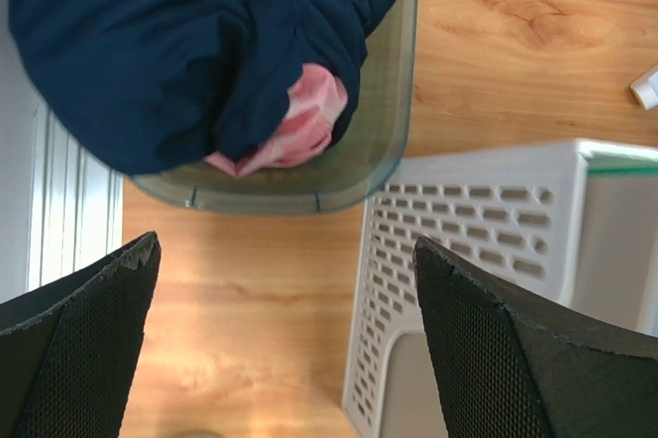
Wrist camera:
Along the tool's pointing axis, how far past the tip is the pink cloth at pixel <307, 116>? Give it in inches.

7.6

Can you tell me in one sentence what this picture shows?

A gripper's two dark, textured fingers reach over a wooden surface toward a clear plastic tub holding navy and pink fabric, with a white perforated plastic basket beside it.

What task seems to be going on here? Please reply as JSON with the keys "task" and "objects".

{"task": "apparently handling or sorting fabric items between containers", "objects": ["navy fabric", "pink fabric", "clear plastic tub", "white perforated basket"]}

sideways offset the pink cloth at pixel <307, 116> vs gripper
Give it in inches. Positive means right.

0.6

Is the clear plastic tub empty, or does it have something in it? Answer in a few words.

It has fabric in it

